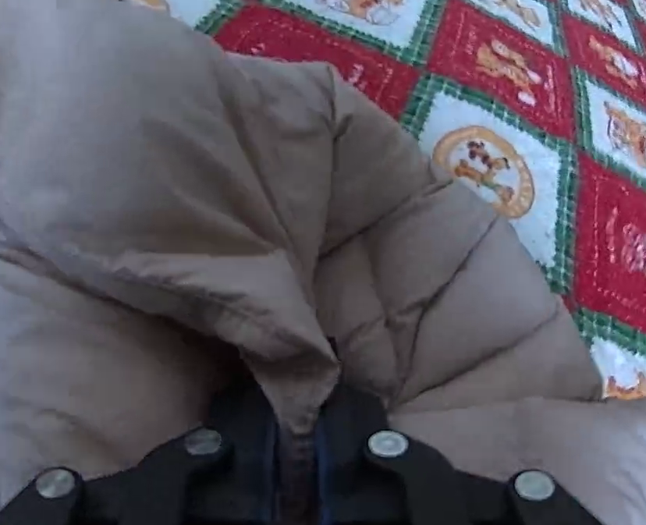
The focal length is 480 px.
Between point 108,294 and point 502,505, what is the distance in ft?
0.287

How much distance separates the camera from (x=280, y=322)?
9.5 cm

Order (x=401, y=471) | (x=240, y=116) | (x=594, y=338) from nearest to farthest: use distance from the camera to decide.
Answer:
(x=401, y=471) < (x=240, y=116) < (x=594, y=338)

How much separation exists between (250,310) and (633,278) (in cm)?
18.6

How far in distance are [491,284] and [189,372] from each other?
0.291ft

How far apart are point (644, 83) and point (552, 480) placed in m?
0.350

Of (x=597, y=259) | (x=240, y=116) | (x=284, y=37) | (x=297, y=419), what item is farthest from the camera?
(x=284, y=37)

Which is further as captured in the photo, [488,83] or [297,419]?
[488,83]

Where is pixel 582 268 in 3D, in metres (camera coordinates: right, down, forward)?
(0.112, 0.004, 0.186)

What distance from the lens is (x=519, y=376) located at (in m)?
0.124

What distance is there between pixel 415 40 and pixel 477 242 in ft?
0.483

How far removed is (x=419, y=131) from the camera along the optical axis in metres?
0.202

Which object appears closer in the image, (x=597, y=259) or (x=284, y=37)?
(x=597, y=259)

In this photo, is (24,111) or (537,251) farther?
(537,251)

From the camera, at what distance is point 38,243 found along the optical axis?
0.304 feet

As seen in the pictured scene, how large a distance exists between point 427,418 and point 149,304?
68mm

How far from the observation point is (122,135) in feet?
0.294

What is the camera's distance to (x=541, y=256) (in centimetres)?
18.3

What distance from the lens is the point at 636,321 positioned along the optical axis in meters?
0.178

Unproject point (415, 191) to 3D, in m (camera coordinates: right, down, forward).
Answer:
(0.029, -0.022, 0.149)

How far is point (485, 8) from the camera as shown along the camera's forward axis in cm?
27.8

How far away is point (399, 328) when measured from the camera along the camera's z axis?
0.136m

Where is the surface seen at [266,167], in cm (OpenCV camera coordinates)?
(-1.4, -2.4, 11.9)
